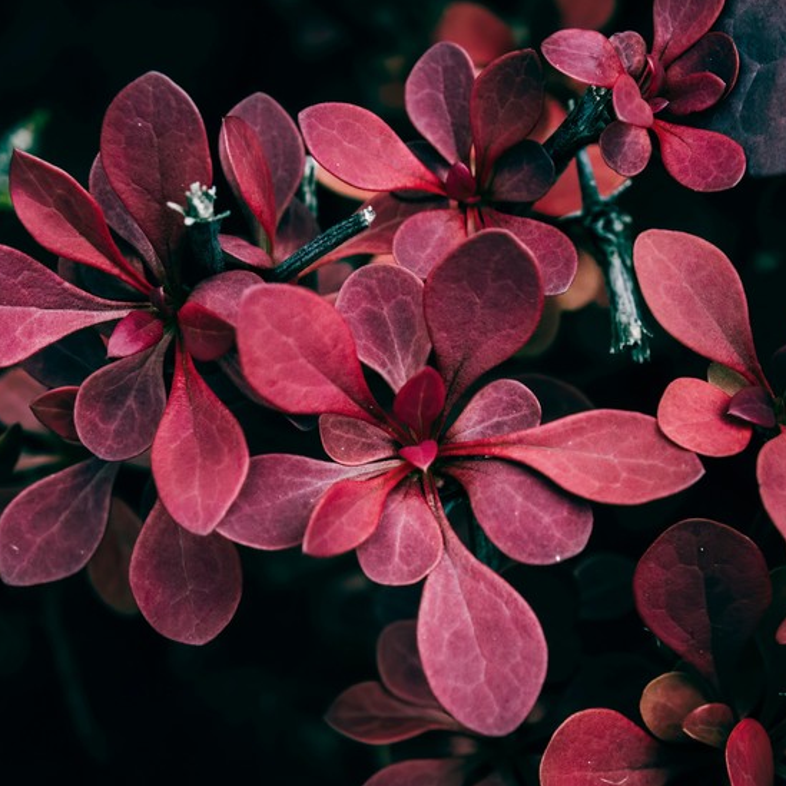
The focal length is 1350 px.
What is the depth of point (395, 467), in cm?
13.3
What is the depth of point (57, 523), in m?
0.143
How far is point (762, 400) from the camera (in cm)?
13.7
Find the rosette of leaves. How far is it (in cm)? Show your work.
Location: (438, 454)
Opposite edges: (344, 285), (546, 669)
Size in the image = √((546 - 344)² + (669 - 285)²) = 434 px
Physical size ≈ 4.2 cm
Distance from the camera = focal length · physical size / size in the image = 1350 · 4.2 / 434 = 13.1 cm
